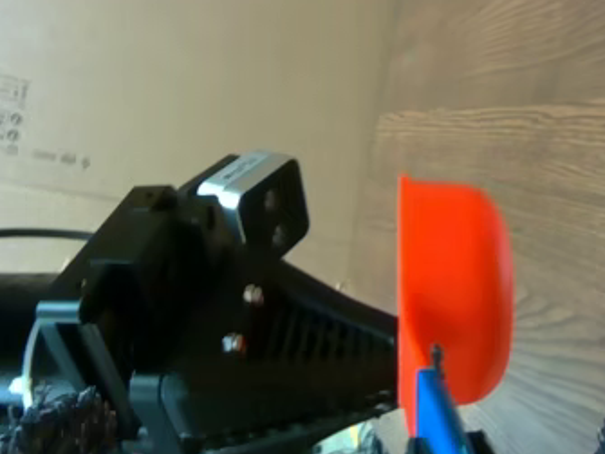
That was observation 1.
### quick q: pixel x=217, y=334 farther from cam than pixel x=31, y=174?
No

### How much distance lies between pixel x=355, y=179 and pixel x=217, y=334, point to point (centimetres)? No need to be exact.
Straight line: 83 cm.

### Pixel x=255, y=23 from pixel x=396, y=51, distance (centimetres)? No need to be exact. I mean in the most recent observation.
About 23 cm.

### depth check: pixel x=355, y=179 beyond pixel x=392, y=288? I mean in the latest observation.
Yes

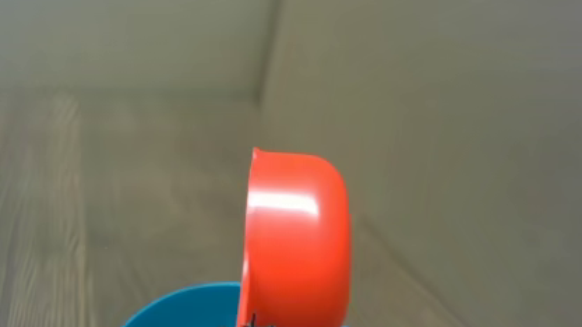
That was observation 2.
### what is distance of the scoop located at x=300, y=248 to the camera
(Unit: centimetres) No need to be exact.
12 cm, roughly.

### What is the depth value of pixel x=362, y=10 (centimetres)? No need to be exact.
It's roughly 67 cm from the lens.

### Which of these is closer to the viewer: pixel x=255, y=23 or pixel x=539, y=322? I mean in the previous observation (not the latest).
Closer: pixel x=539, y=322

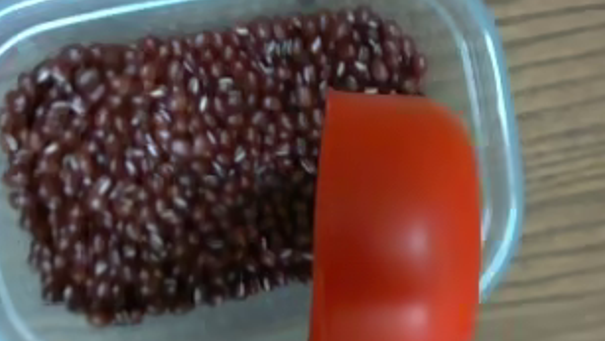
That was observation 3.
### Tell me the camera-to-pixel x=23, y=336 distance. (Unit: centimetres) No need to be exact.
17 cm.

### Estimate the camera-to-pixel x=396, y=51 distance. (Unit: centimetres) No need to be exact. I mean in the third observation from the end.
Estimated at 92 cm.

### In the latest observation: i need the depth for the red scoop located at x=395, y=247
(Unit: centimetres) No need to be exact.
I'd say 11 cm.

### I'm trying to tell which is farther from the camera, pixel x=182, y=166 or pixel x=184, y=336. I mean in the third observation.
I think pixel x=184, y=336.

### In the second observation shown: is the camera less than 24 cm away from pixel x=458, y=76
No

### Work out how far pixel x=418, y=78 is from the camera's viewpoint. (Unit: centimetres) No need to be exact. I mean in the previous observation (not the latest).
Depth: 56 cm.

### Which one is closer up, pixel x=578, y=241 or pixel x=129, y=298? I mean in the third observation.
Pixel x=129, y=298 is closest.

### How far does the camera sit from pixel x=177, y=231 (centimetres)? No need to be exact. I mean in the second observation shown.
Maybe 54 cm.

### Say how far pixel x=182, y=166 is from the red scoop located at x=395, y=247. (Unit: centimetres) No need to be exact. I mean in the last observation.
That's roughly 11 cm.

